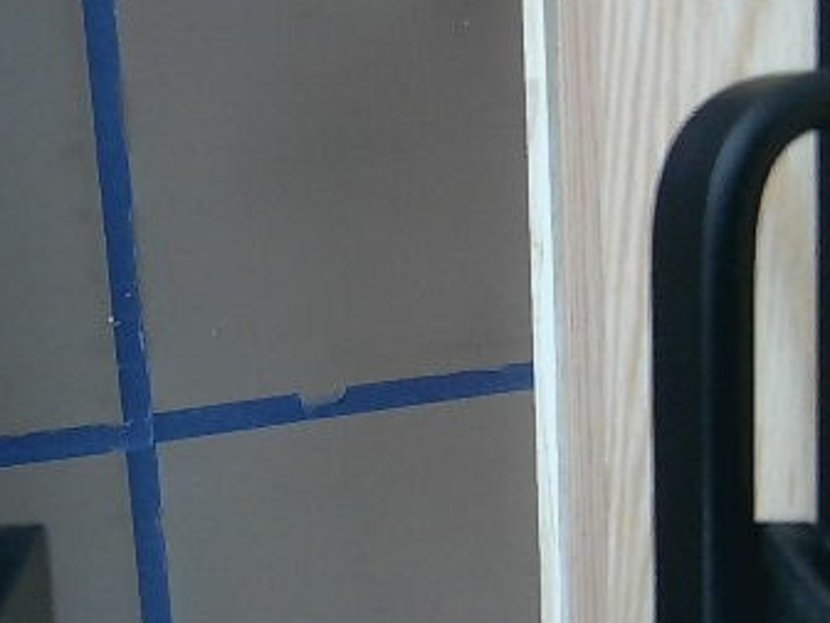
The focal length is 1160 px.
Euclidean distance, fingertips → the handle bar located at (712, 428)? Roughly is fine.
Roughly 2 in
